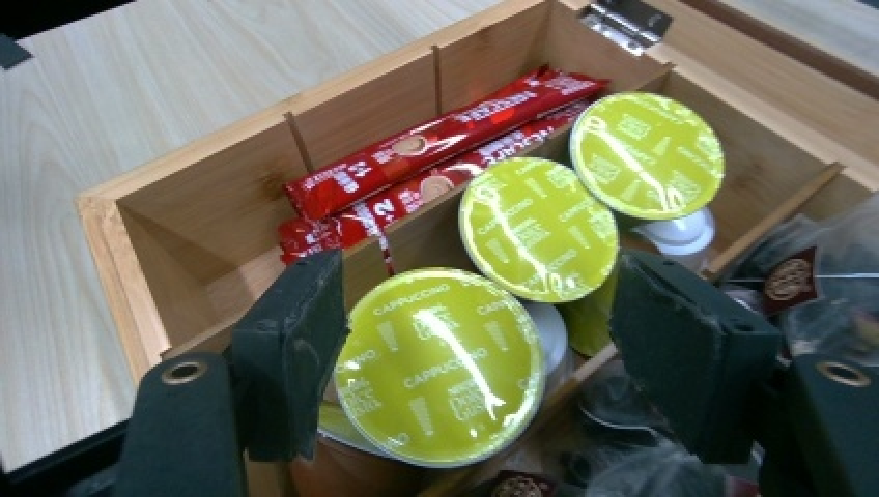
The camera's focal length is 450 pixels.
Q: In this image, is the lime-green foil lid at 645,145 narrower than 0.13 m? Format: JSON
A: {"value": true}
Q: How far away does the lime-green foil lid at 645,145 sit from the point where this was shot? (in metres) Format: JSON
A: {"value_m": 0.158}
